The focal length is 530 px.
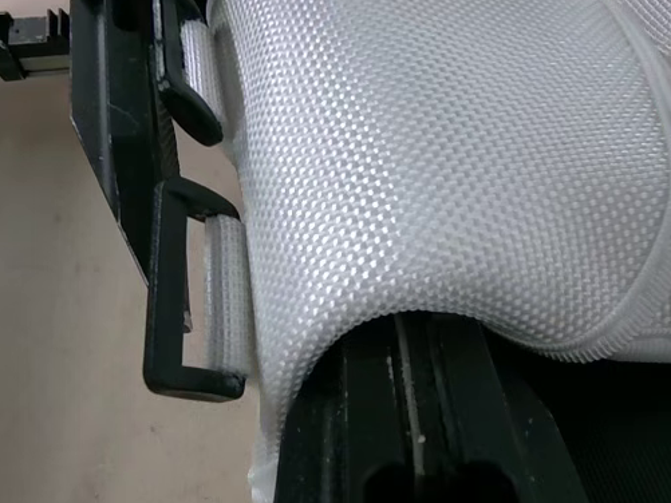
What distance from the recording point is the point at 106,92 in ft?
0.314

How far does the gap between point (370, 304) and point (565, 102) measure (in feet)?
0.173

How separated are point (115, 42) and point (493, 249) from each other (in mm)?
79

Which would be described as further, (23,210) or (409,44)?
(23,210)

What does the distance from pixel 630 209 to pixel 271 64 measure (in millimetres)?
60

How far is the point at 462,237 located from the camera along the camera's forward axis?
64 mm

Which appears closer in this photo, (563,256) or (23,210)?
(563,256)

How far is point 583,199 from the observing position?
0.075 m

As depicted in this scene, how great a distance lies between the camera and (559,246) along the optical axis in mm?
70

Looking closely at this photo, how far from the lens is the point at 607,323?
0.237 ft

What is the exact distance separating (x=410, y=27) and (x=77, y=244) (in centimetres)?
13.4

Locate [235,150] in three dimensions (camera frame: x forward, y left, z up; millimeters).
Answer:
(85, 16, 16)

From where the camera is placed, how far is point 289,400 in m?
0.067

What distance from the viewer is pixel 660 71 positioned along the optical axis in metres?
0.097

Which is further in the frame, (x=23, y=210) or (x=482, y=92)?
(x=23, y=210)

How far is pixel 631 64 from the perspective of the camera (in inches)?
3.82

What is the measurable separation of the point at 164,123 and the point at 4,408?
0.096 m

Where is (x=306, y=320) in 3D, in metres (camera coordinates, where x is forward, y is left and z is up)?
(0.065, 0.004, -0.009)

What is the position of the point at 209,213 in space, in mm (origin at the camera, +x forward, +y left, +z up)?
(85, 20, 6)

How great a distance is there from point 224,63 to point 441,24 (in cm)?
3.8

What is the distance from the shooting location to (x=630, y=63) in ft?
0.318
